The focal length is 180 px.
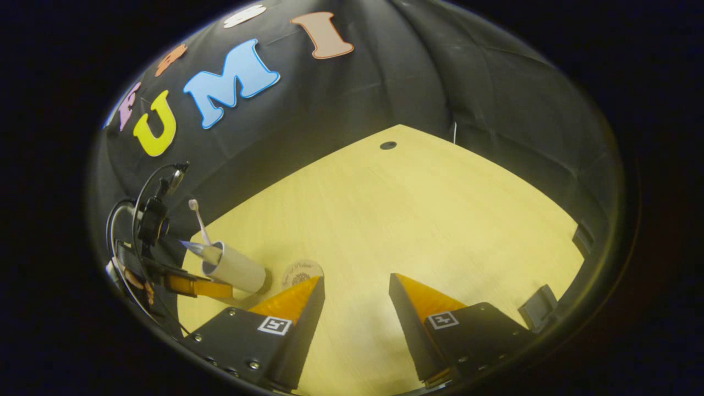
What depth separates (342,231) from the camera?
33.4 cm

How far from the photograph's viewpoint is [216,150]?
502 millimetres

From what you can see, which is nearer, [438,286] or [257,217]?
[438,286]

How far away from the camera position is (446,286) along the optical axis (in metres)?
0.185

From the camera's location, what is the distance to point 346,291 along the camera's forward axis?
9.32 inches

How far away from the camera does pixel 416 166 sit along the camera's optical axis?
0.392 meters

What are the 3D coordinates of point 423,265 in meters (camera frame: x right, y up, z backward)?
(0.101, -0.102, -0.222)

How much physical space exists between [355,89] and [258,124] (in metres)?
0.370

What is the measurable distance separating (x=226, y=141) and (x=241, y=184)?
21.3 cm

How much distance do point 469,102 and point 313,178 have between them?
60.6 centimetres

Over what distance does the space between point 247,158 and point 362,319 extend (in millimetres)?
667

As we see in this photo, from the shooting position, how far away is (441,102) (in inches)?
20.58

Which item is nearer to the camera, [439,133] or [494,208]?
[494,208]

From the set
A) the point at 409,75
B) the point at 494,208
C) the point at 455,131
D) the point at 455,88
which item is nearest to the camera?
the point at 494,208

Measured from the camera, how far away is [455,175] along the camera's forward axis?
0.322 m

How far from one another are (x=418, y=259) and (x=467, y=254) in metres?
0.075

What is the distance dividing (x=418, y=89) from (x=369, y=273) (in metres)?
0.698

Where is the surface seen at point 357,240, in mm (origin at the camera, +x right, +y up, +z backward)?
(9, -76, -305)

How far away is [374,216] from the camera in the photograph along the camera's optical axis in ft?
1.091

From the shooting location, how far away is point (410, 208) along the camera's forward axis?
311mm

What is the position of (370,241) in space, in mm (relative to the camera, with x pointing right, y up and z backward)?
(30, -76, -293)

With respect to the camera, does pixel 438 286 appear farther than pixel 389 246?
No

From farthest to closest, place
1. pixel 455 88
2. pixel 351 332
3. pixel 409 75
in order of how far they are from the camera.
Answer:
pixel 409 75 > pixel 455 88 > pixel 351 332
